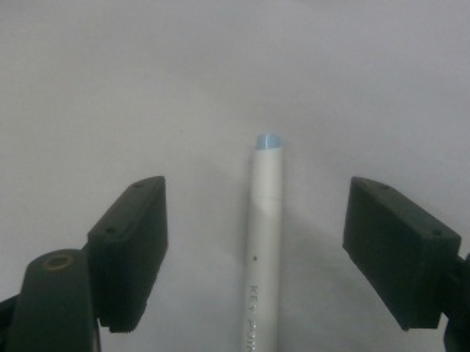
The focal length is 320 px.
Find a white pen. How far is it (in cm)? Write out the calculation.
Pixel: (262, 248)
Edge pixels: (247, 242), (279, 243)
Size in pixels = √((279 - 247)² + (243 - 242)²) = 32 px
Physical size ≈ 1.2 cm
Depth = focal length × physical size / size in pixels = 320 × 1.2 / 32 = 12.0 cm
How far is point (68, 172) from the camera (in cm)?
14.7
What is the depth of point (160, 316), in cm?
12.5
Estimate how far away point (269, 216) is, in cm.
12.5
